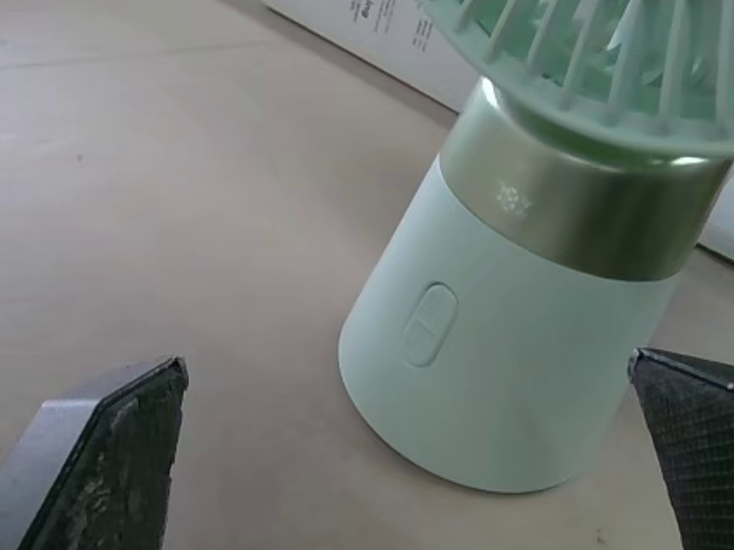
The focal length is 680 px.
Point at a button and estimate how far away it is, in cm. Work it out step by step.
Location: (428, 329)
Opposite edges: (410, 362), (448, 287)
Size in pixels = sqrt((448 - 410)^2 + (362 - 287)^2) = 84 px
Real size: about 2.1 cm
Distance = focal length * real size / size in pixels = 680 * 2.1 / 84 = 17.0 cm
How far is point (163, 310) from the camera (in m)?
0.19
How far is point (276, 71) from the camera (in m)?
0.35
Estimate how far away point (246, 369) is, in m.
0.18
